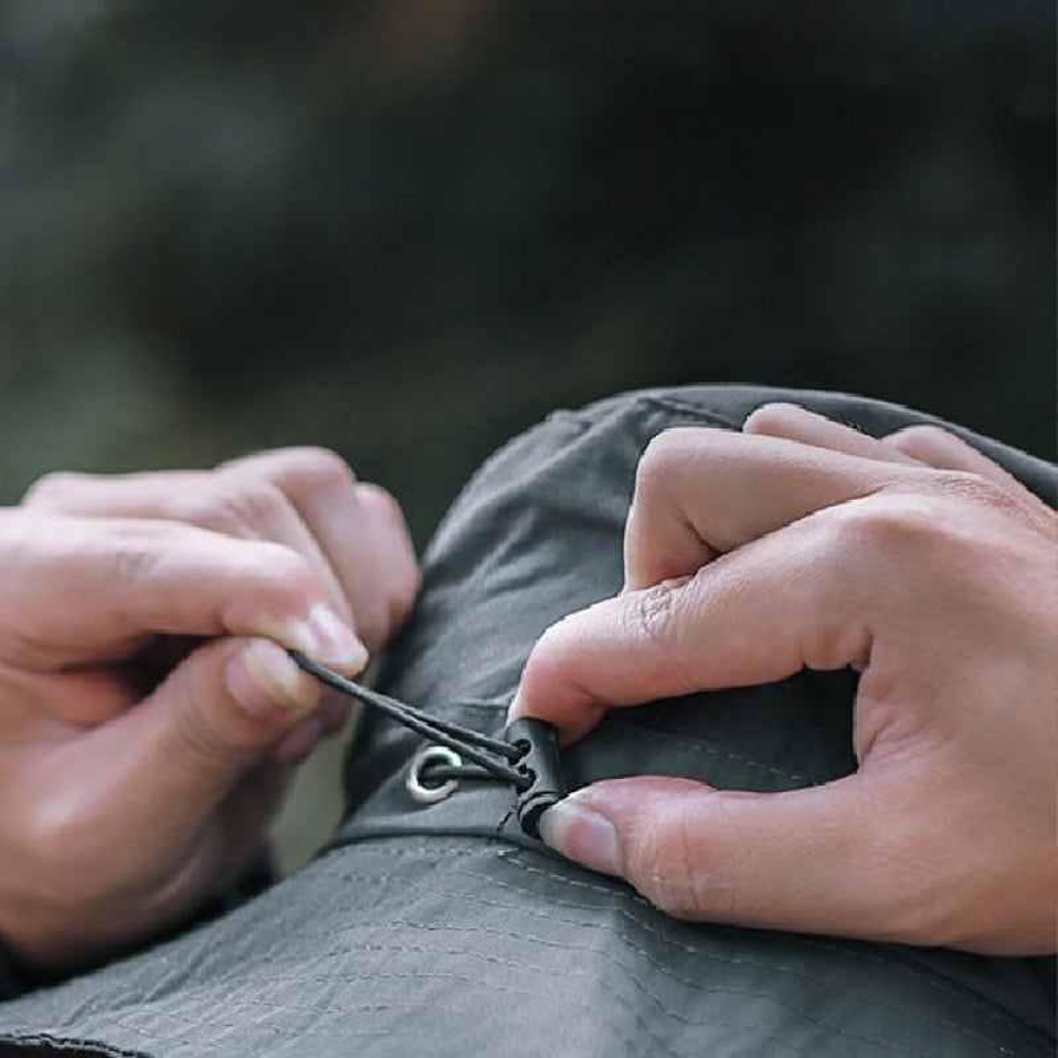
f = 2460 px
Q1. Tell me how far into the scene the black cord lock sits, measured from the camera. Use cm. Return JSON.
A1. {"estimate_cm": 44.3}

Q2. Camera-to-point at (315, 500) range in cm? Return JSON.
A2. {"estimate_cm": 56.2}

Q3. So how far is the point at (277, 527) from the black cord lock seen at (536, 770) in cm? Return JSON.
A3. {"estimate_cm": 12.3}

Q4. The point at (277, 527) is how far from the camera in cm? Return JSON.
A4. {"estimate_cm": 54.4}

